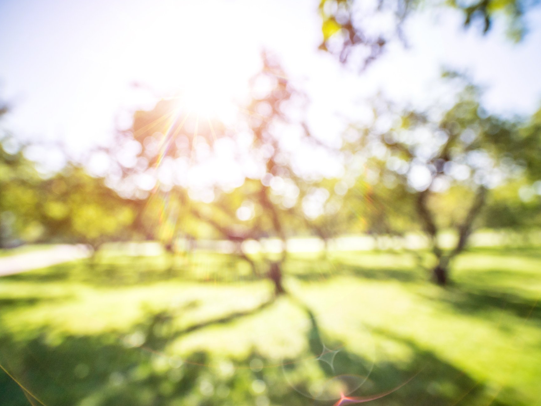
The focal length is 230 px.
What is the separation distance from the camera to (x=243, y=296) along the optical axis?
1081 centimetres

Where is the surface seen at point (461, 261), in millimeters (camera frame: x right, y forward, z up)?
(17480, 20403, -5399)

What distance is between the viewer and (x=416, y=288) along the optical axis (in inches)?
447

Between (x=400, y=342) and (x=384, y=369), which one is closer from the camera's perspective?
(x=384, y=369)

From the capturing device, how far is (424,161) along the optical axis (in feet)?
34.0

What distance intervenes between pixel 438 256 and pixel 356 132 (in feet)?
24.5

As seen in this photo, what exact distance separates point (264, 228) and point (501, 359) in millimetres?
20187

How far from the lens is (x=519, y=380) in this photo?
3.89 m

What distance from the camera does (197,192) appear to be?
11.6m

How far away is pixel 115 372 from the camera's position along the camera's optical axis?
452 cm

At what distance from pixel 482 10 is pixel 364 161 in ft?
26.7

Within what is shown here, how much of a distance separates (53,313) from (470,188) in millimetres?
18869

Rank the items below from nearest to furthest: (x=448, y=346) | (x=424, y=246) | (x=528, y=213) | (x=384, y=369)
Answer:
(x=384, y=369)
(x=448, y=346)
(x=424, y=246)
(x=528, y=213)

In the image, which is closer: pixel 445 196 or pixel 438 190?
pixel 438 190

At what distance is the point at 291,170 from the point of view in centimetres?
1078

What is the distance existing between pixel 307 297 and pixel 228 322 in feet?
14.3

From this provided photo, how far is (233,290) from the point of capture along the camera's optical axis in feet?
40.3

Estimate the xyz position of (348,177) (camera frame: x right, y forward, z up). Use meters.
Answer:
(4.17, 12.09, 1.34)

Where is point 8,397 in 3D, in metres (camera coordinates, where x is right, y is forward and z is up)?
(-4.38, 3.77, -3.26)

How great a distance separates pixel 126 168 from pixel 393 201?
12.5 metres

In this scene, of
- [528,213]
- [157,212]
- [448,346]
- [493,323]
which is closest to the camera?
[448,346]

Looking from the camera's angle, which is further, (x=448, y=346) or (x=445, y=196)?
(x=445, y=196)

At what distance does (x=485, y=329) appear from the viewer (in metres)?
6.14
